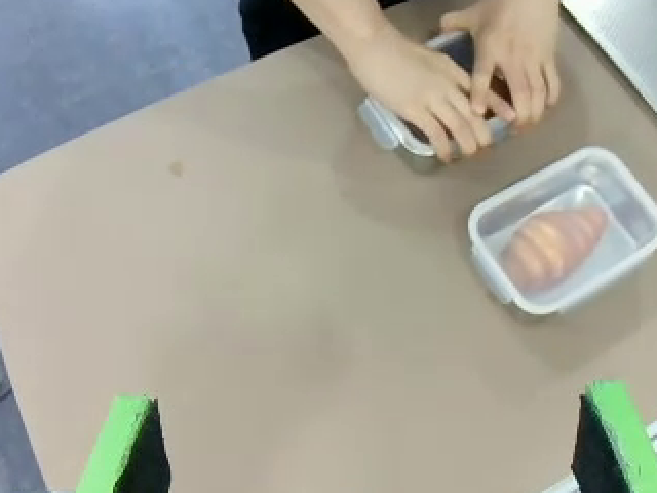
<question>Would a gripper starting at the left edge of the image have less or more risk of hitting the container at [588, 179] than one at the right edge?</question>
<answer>less</answer>
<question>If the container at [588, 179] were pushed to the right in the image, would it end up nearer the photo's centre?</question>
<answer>no</answer>
